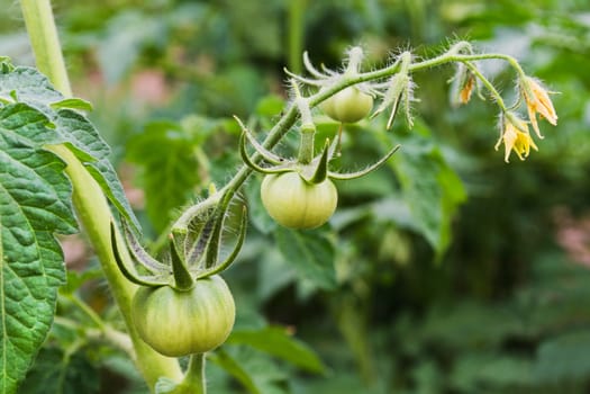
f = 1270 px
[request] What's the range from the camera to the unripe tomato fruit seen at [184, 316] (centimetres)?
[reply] 33.3
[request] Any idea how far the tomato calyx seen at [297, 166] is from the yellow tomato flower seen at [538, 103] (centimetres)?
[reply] 6.9
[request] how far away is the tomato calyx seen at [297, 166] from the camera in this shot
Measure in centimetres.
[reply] 34.6
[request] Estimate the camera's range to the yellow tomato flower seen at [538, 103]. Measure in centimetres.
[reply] 35.1
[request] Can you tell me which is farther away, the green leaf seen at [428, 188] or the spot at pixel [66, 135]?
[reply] green leaf seen at [428, 188]
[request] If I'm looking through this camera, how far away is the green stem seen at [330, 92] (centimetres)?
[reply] 34.8
